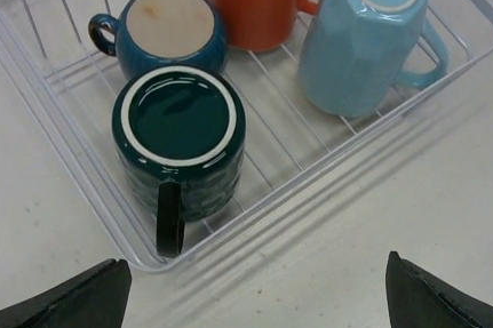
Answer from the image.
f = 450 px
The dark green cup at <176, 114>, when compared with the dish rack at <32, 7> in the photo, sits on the right.
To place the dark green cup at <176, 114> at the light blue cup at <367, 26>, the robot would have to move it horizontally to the right in the image.
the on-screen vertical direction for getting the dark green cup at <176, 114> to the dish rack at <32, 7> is up
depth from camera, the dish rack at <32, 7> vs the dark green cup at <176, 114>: farther
